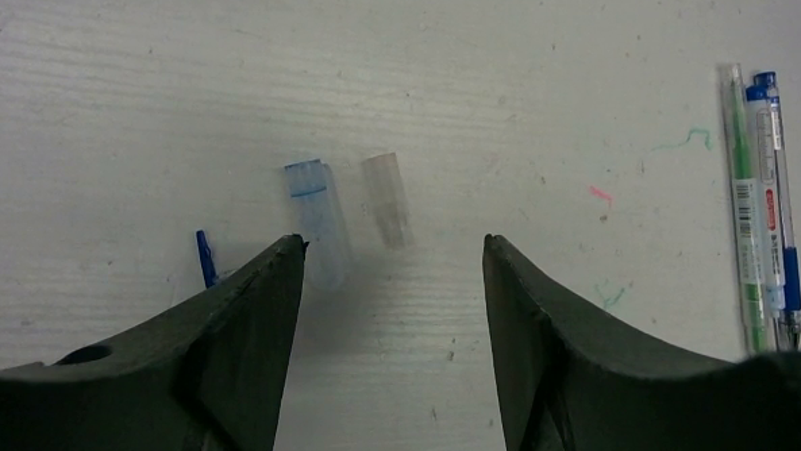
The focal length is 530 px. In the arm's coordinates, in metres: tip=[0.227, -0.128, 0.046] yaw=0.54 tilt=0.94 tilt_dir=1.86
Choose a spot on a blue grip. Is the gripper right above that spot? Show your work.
Blue grip: at (789, 255)
Where the gripper would land: (370, 235)
Error right in the picture ≈ 0.198 m
Error up in the picture ≈ -0.015 m
Picture right, in the arm's axes = (cos(yaw), sin(yaw)) = (cos(0.54), sin(0.54)) = (0.858, 0.514)
Picture up, in the arm's axes = (-sin(yaw), cos(yaw)) = (-0.514, 0.858)
Move = error right · picture right + error up · picture up = 0.198 · (0.858, 0.514) + (-0.015) · (-0.514, 0.858) = (0.178, 0.089) m
Target = tip + move = (0.227, -0.128) + (0.178, 0.089) = (0.405, -0.039) m
Length of the move = √(0.178² + 0.089²) = 0.199 m
Lined up (within 0.02 m)? 0.199 ≥ 0.02, so no
